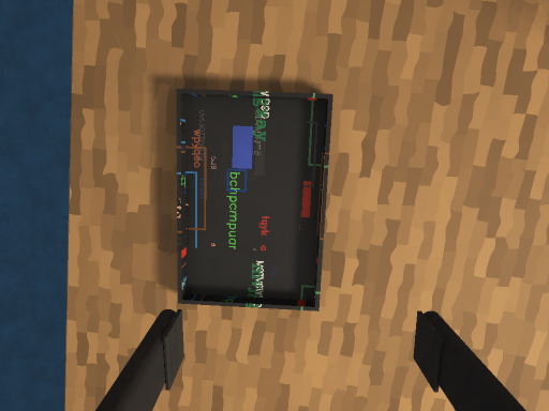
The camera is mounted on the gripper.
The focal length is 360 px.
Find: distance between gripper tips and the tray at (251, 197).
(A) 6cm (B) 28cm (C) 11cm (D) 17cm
D

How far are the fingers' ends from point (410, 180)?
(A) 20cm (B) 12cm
A

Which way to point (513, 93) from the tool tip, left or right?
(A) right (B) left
A

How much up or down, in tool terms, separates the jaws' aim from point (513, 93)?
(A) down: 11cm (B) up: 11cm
B

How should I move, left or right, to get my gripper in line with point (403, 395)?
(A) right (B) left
A

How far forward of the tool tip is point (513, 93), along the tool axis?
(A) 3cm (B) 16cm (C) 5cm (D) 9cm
B

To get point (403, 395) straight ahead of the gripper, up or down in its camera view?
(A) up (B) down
B

